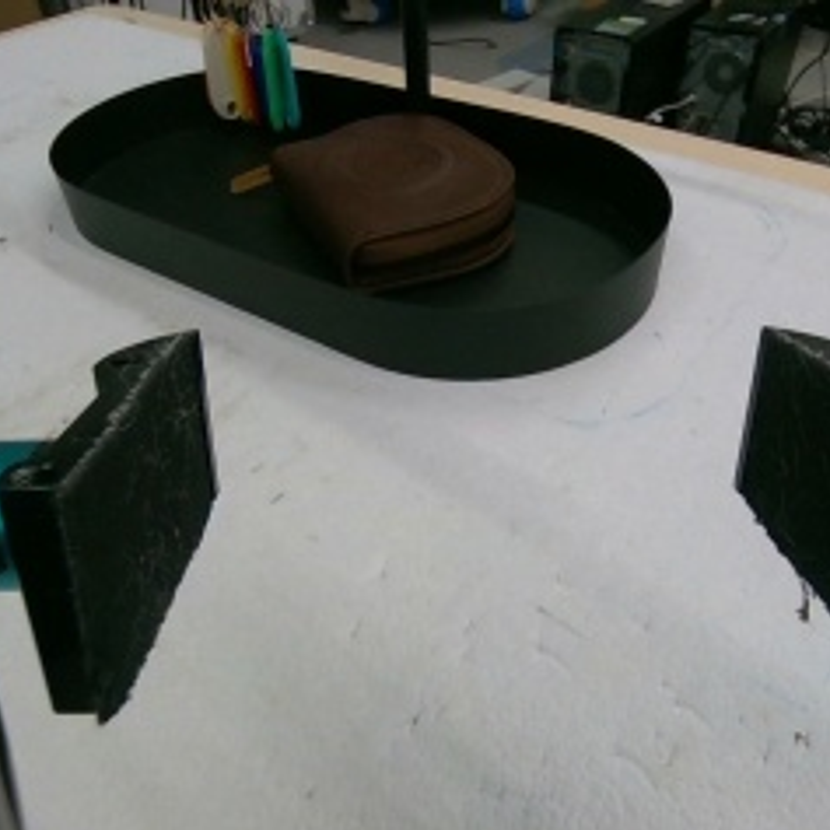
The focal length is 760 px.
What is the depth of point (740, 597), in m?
0.195
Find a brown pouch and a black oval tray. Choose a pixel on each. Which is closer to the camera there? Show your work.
Brown pouch: pixel (397, 187), depth ≈ 30.6 cm
Black oval tray: pixel (152, 155), depth ≈ 41.1 cm
Depths: 30.6 < 41.1
Closer to the camera: brown pouch
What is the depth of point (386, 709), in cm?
17.8
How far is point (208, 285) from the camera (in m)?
0.302
